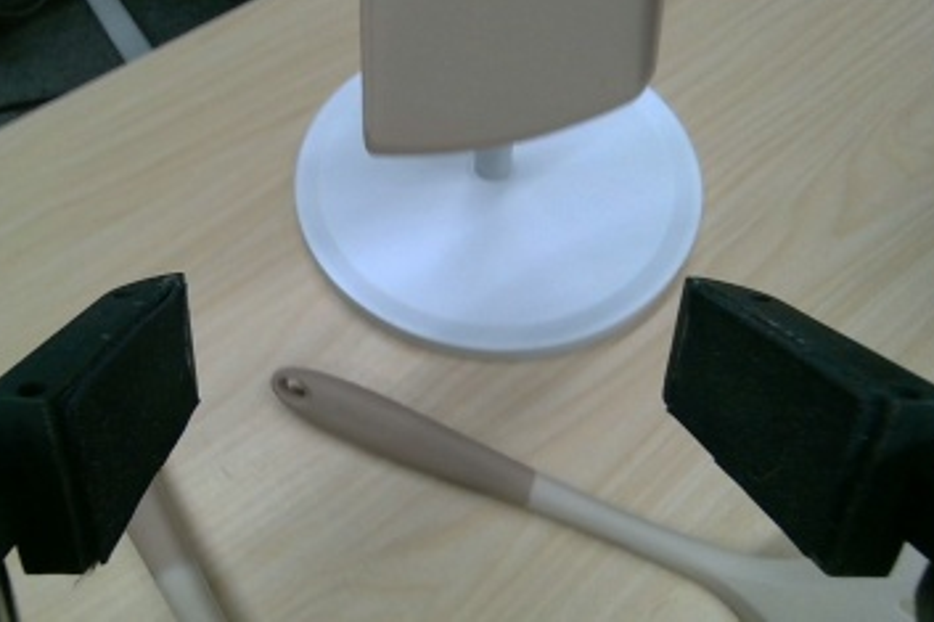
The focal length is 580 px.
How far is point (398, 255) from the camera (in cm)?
28.2
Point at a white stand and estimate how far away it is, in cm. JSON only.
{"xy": [506, 266], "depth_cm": 27.5}
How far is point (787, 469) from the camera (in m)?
0.075
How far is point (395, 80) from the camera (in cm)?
18.0
